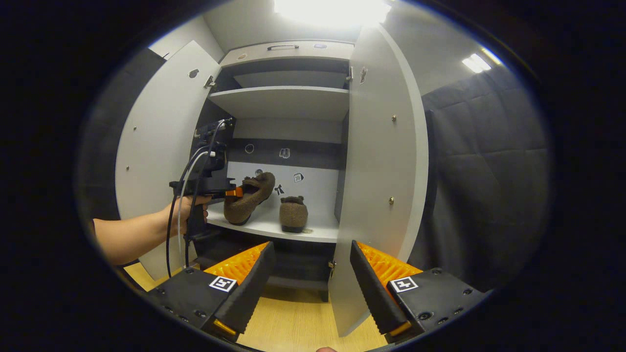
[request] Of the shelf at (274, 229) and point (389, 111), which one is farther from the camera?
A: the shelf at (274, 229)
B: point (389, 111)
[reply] A
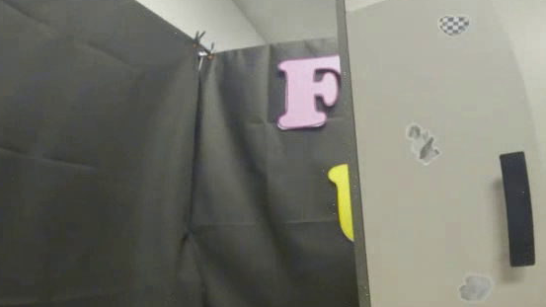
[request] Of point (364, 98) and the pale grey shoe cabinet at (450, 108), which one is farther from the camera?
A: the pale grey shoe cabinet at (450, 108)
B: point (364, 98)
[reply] B
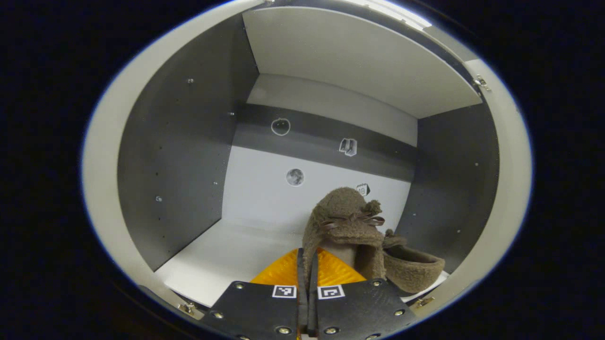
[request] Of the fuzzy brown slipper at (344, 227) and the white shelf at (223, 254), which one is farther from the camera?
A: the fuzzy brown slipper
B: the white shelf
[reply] B
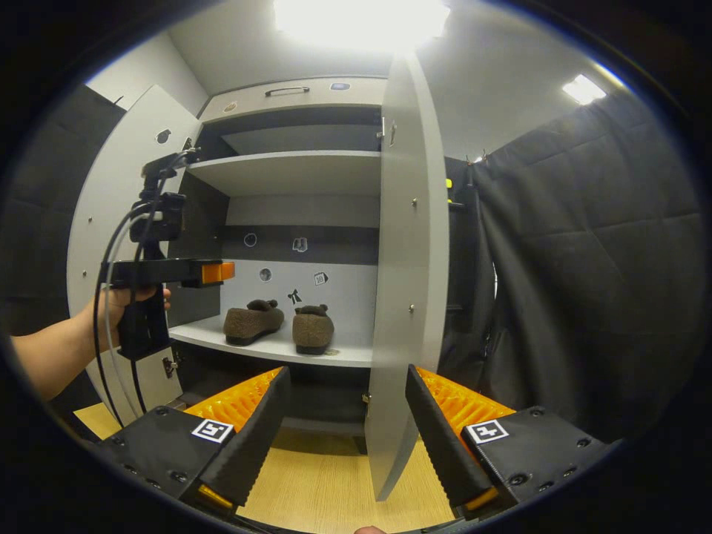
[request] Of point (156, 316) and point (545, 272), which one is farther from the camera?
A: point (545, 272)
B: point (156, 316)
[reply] A
